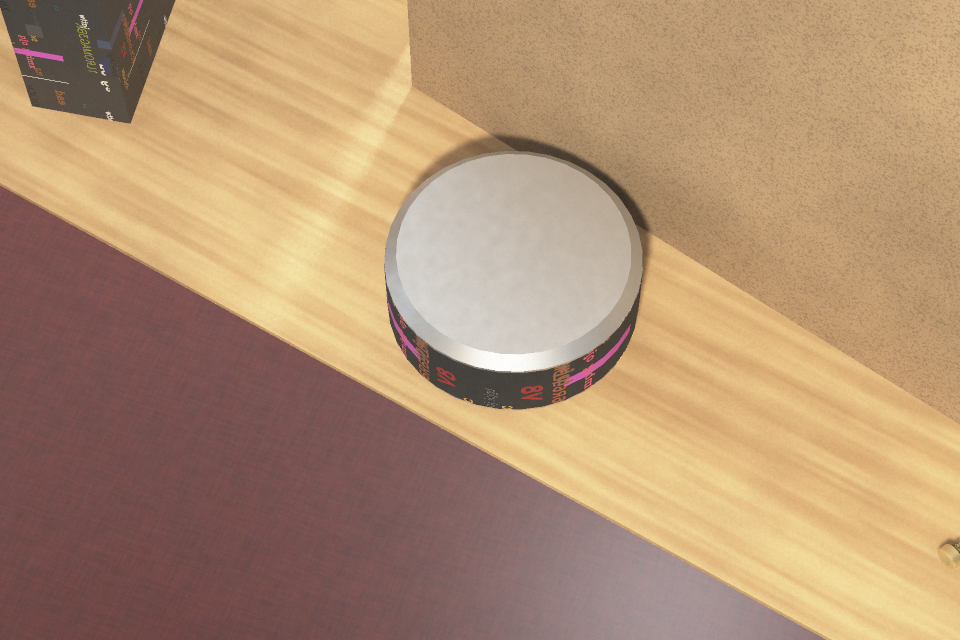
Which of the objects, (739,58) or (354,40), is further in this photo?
(354,40)

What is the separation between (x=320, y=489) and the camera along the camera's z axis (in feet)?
5.621

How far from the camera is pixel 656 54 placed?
2.142 ft

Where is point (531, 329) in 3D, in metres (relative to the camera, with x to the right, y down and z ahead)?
(0.016, 0.003, 0.677)

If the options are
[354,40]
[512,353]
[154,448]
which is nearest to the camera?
[512,353]

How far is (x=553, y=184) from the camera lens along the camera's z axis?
2.313ft

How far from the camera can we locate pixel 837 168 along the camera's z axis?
2.086 ft

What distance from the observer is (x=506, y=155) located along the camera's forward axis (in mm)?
711

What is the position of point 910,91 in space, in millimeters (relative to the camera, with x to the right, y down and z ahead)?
(119, -63, 587)

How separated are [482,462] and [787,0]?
1.154 meters

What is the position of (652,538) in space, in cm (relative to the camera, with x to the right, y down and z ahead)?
(5.5, 7.0, 67.9)

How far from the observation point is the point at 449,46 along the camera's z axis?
2.396 feet

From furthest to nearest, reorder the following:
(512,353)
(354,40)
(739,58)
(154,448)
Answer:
(154,448), (354,40), (512,353), (739,58)

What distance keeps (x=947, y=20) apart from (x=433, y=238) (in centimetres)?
20.3

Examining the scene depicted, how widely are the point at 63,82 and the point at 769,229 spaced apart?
0.254 metres

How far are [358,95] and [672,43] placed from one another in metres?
0.160

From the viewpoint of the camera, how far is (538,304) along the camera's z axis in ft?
2.237

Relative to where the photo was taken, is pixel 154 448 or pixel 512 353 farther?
pixel 154 448

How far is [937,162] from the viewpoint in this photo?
60.2 centimetres

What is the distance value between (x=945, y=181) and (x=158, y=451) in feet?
3.941

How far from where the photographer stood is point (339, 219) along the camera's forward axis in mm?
740

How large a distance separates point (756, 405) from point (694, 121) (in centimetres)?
10.1
